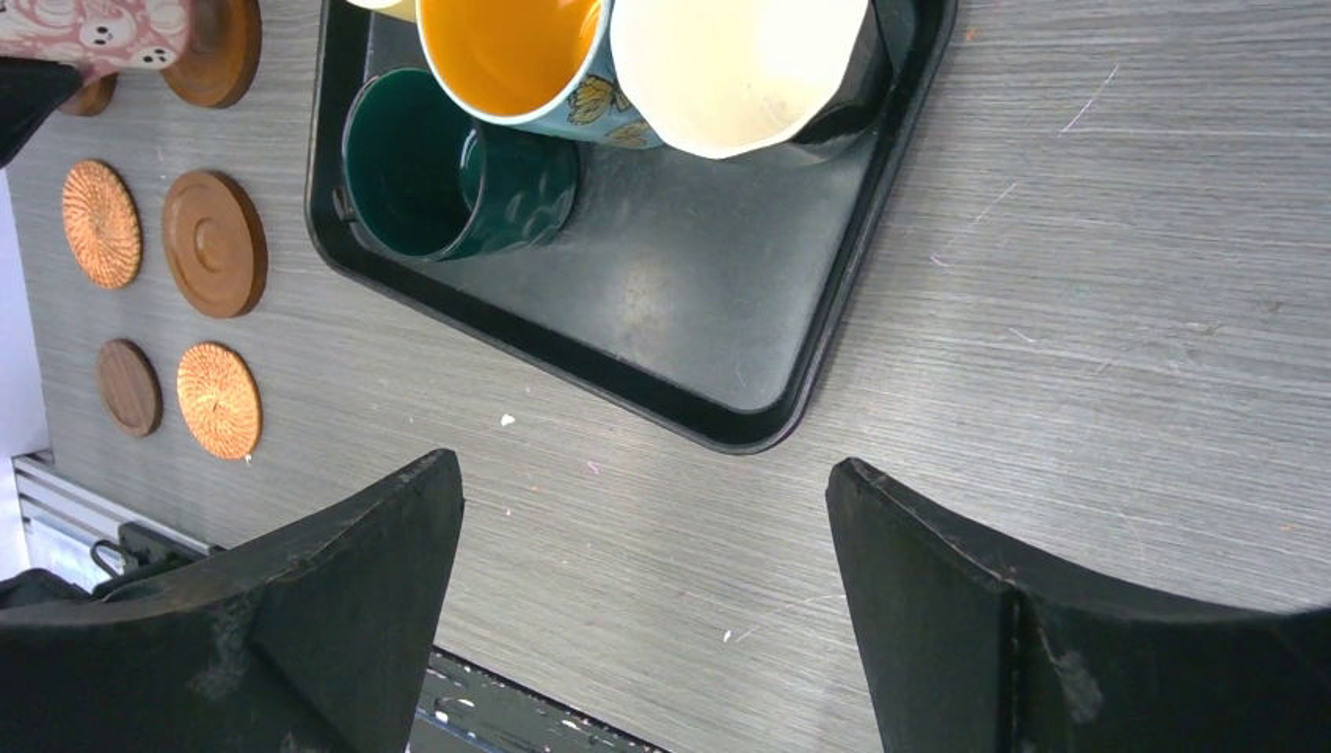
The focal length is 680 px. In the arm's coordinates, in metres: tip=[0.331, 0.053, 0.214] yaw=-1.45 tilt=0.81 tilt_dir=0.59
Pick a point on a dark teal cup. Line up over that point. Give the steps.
Dark teal cup: pixel (459, 181)
Spot straight below the gripper: (817, 362)
Gap right in the image ~ -0.210 m
Gap up in the image ~ 0.093 m
Image right, in the arm's axes = (cos(yaw), sin(yaw)) = (cos(-1.45), sin(-1.45)) = (0.121, -0.993)
Image up, in the arm's axes = (-sin(yaw), cos(yaw)) = (0.993, 0.121)
Move = gap right * image right + gap up * image up = -0.210 * (0.121, -0.993) + 0.093 * (0.993, 0.121) = (0.067, 0.220) m
Goal = tip + move = (0.331, 0.053) + (0.067, 0.220) = (0.398, 0.273) m
Length of the move = sqrt(0.067**2 + 0.220**2) = 0.230 m
Lined up already (within 0.02 m)? 0.230 >= 0.02, so no
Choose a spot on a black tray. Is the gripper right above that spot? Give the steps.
Black tray: pixel (677, 305)
Spot straight below the gripper: (817, 362)
Gap right in the image ~ -0.080 m
Gap up in the image ~ 0.024 m
Image right, in the arm's axes = (cos(yaw), sin(yaw)) = (cos(-1.45), sin(-1.45)) = (0.121, -0.993)
Image up, in the arm's axes = (-sin(yaw), cos(yaw)) = (0.993, 0.121)
Move = gap right * image right + gap up * image up = -0.080 * (0.121, -0.993) + 0.024 * (0.993, 0.121) = (0.014, 0.082) m
Goal = tip + move = (0.331, 0.053) + (0.014, 0.082) = (0.345, 0.135) m
Length of the move = sqrt(0.014**2 + 0.082**2) = 0.083 m
Lined up (within 0.02 m)? 0.083 >= 0.02, so no
